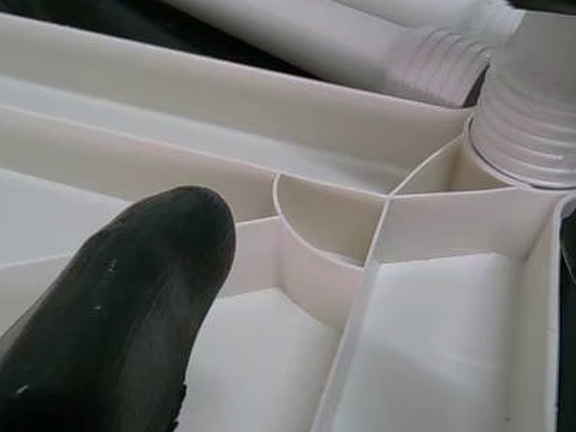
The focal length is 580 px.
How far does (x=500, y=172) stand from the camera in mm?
194

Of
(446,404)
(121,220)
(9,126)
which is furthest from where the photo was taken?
(9,126)

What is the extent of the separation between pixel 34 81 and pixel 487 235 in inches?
8.67

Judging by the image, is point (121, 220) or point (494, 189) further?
point (494, 189)

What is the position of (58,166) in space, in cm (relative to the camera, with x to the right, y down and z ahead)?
(-9.1, -2.0, 24.2)

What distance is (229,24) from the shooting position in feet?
1.018

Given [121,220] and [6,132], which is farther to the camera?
[6,132]

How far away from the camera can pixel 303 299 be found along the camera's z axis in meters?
0.196

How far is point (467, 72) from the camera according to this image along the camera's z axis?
21.8 centimetres

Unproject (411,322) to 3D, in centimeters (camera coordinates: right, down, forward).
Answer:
(4.0, 3.4, 18.4)

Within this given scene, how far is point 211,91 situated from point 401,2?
11.8cm

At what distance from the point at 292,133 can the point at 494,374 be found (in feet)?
0.426

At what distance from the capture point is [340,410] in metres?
0.166

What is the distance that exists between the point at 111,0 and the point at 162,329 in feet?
1.099

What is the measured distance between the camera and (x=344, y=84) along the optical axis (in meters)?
0.269

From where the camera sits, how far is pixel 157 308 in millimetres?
74

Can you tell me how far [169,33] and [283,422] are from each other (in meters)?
0.248

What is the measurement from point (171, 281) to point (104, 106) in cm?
21.3

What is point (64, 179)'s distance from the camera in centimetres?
24.4

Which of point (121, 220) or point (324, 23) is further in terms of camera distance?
point (324, 23)

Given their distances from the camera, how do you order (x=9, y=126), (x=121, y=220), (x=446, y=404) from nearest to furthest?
(x=121, y=220), (x=446, y=404), (x=9, y=126)

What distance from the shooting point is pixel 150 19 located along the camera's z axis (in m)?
0.351

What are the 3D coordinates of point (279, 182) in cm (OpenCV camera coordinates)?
(-0.2, -1.2, 20.1)
